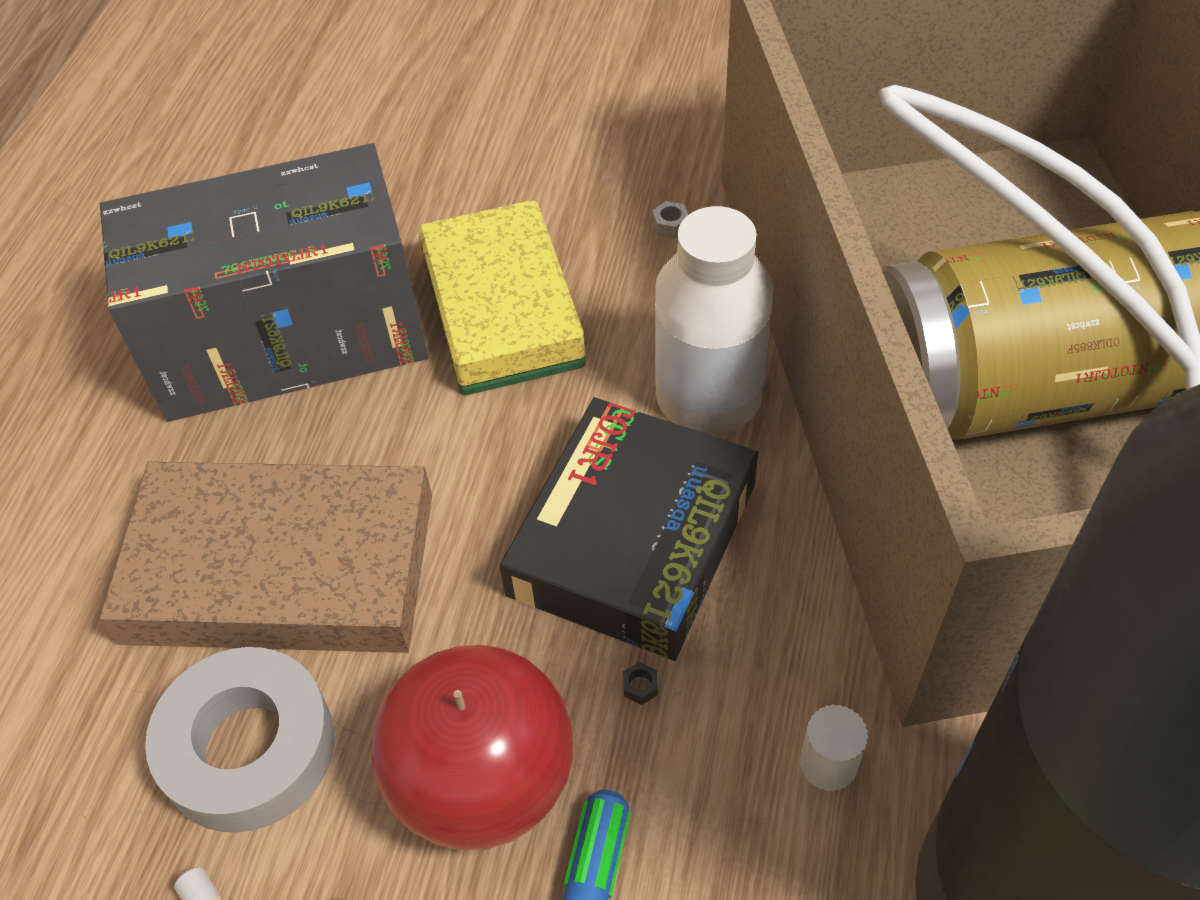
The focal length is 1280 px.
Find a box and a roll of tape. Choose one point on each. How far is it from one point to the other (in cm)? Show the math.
Box: pixel (271, 557), depth: about 50.1 cm
Roll of tape: pixel (261, 779), depth: about 45.3 cm
Difference across the image: about 7.5 cm
Depth difference = 50.1 - 45.3 = 4.8 cm
Distance = sqrt(difference across the image^2 + depth difference^2) = sqrt(7.5^2 + 4.8^2) = 8.9 cm
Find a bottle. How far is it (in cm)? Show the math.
Position in the image: (712, 323)
Opposite edges: (655, 315), (769, 325)
Size in pixels = sqrt((769 - 655)^2 + (325 - 315)^2) = 114 px
Real size: about 4.6 cm
Distance from the camera = focal length * real size / size in pixels = 1280 * 4.6 / 114 = 51.6 cm
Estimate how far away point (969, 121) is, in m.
0.51
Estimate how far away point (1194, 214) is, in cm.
51.9
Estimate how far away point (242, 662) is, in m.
0.48
